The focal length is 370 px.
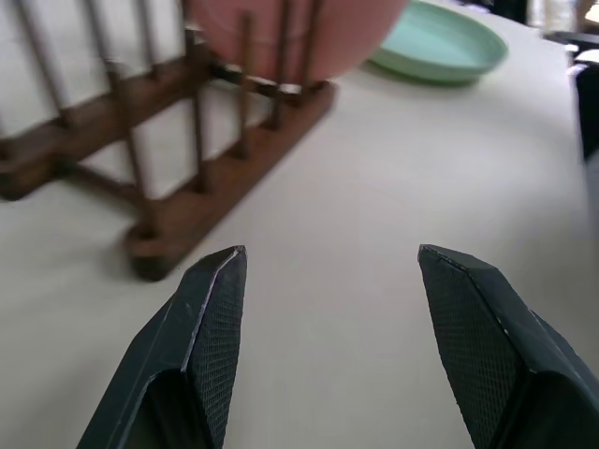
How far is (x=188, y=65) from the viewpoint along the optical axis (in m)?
0.28

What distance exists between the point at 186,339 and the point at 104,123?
208 millimetres

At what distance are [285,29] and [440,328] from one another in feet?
0.63

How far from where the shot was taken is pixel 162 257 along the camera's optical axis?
167mm

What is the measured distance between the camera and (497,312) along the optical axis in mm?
66

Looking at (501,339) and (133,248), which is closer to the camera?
(501,339)

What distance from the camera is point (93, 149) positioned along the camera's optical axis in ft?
0.72

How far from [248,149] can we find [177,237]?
0.234 ft

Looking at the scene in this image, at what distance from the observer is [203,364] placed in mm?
65

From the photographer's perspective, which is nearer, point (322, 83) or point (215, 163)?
point (215, 163)

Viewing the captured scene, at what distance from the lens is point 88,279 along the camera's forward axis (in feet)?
0.55

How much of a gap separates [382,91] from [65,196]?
0.27m

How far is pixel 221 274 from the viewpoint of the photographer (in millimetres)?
81

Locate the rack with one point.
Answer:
[187, 178]

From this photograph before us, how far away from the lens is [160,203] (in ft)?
0.60

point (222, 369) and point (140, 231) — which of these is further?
point (140, 231)

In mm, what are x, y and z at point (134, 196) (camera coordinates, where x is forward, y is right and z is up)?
(193, -87, 16)

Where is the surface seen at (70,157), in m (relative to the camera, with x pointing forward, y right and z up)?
(0.207, -0.130, 0.039)
